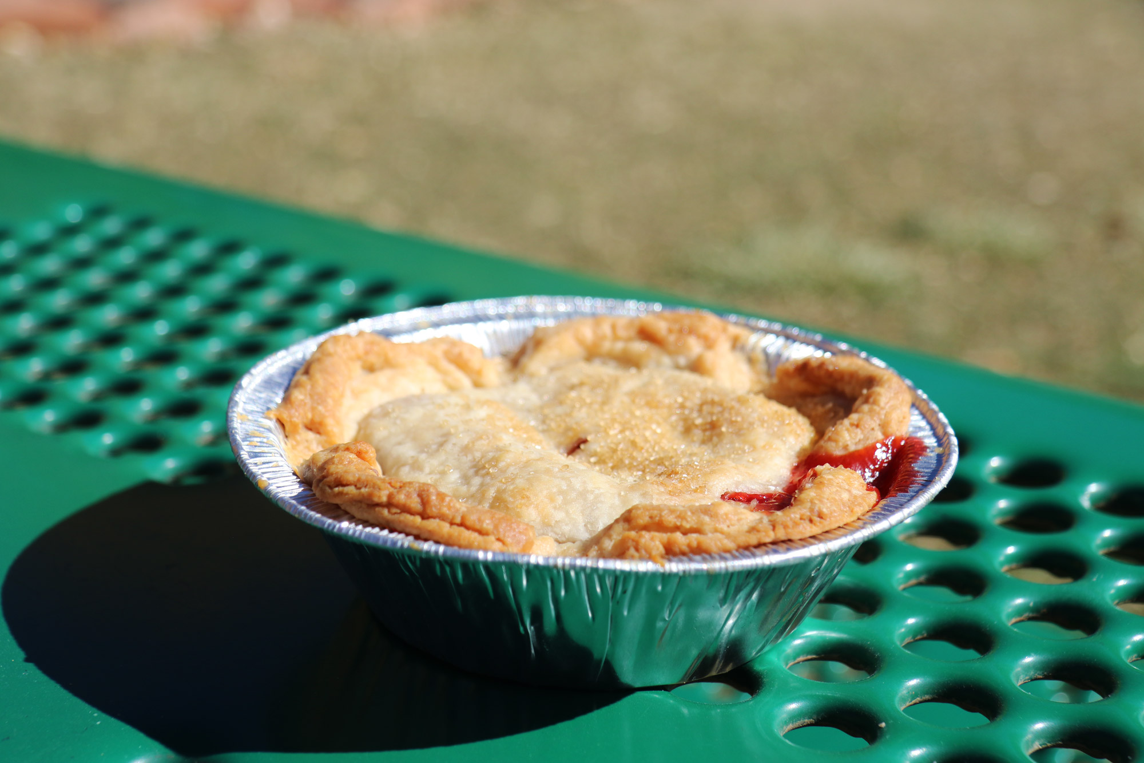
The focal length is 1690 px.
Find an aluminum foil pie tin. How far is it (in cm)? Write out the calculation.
Location: (569, 589)
Opposite edges: (243, 469), (833, 577)
Size in pixels = √((833 - 243)² + (577 - 469)²) = 600 px
Physical size ≈ 10.0 cm
Depth = focal length · physical size / size in pixels = 1690 · 10.0 / 600 = 28.2 cm
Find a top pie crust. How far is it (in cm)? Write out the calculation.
Location: (586, 437)
Opposite edges: (288, 437), (901, 432)
Size in pixels = √((901 - 288)² + (437 - 432)²) = 613 px
Physical size ≈ 11.6 cm
Depth = focal length · physical size / size in pixels = 1690 · 11.6 / 613 = 32.0 cm
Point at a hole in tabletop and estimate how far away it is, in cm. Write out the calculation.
Location: (835, 731)
Opposite edges: (782, 735), (877, 727)
Size in pixels = √((877 - 782)² + (735 - 727)²) = 95 px
Physical size ≈ 1.6 cm
Depth = focal length · physical size / size in pixels = 1690 · 1.6 / 95 = 28.5 cm
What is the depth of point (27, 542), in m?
0.33
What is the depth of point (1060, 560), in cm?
32.8
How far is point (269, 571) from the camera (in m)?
0.32
